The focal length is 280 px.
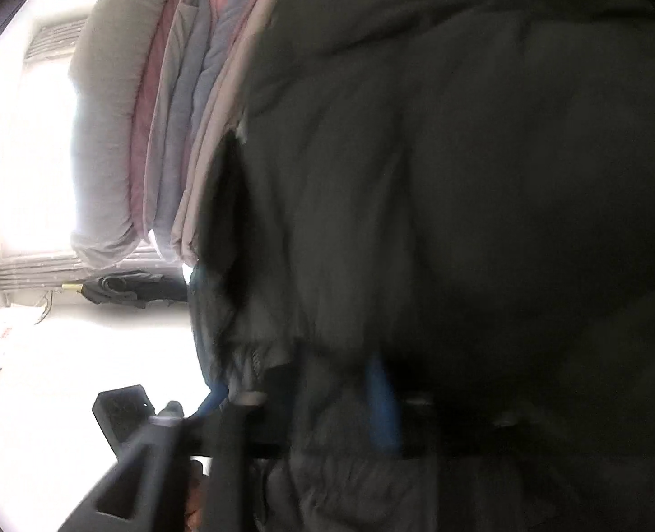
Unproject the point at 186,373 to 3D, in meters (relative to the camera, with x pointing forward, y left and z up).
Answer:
(1.476, 0.879, -0.653)

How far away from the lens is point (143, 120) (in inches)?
17.40

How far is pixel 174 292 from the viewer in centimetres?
201.3

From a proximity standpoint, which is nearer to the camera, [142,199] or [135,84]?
[135,84]

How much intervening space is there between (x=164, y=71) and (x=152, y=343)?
5.865 feet

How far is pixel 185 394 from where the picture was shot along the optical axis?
1.336 metres

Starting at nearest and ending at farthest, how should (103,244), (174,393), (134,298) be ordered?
1. (103,244)
2. (174,393)
3. (134,298)

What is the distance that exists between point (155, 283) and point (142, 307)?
9.20 inches

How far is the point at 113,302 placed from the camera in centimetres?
173.4

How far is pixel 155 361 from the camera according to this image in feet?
4.835

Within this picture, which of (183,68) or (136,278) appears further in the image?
(136,278)

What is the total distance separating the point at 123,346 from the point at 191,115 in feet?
5.668

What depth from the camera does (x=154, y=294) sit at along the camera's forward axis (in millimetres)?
1920

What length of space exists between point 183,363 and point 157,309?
2.237ft

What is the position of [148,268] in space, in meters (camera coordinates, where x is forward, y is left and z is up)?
(1.910, 1.430, 0.001)

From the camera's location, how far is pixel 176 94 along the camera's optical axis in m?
0.435

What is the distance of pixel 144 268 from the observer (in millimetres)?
1893
